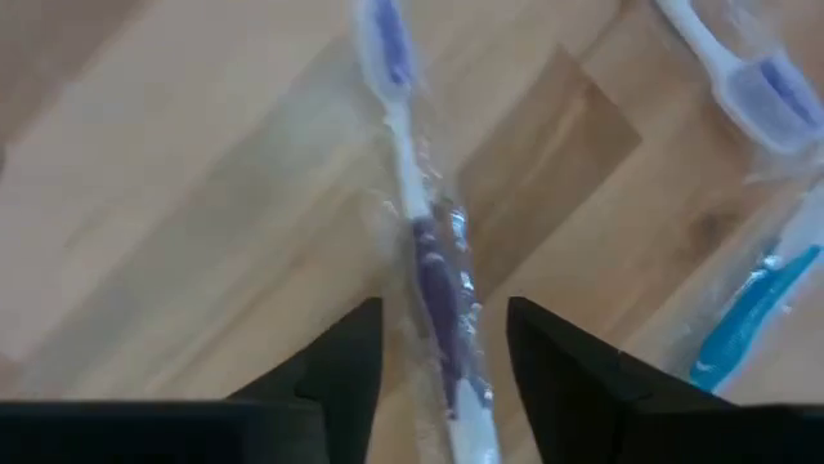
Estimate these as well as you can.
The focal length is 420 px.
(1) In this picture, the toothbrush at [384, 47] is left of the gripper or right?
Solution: left
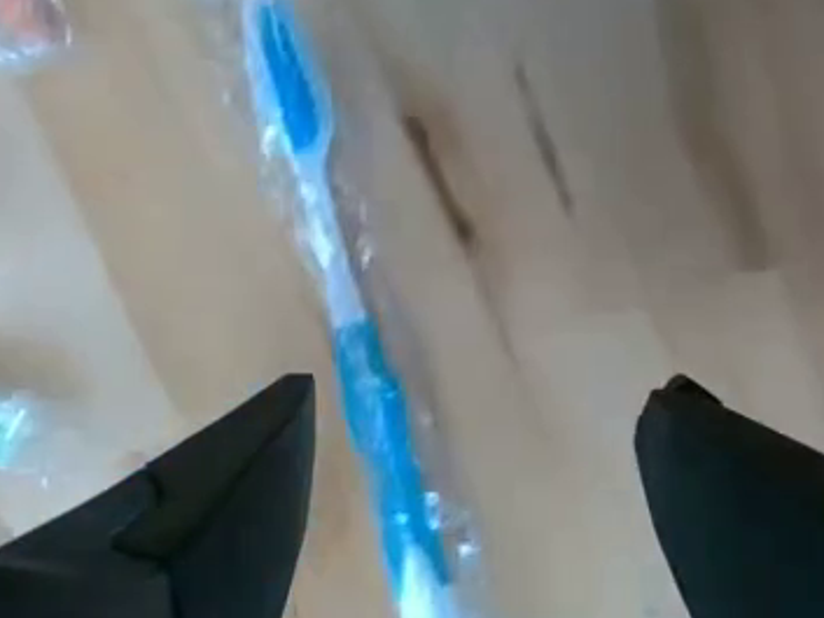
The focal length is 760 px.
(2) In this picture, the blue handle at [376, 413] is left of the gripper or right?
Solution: left
